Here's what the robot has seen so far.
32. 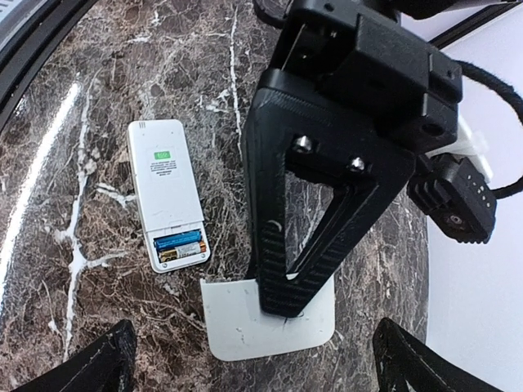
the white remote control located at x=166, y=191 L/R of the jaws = left
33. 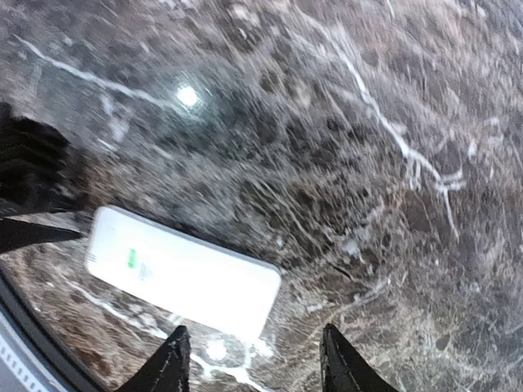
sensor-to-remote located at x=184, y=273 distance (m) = 0.177
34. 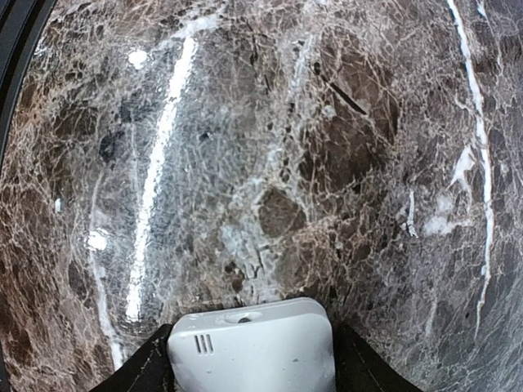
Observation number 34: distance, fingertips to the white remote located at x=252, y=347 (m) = 0.016
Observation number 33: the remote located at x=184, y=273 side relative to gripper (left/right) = left
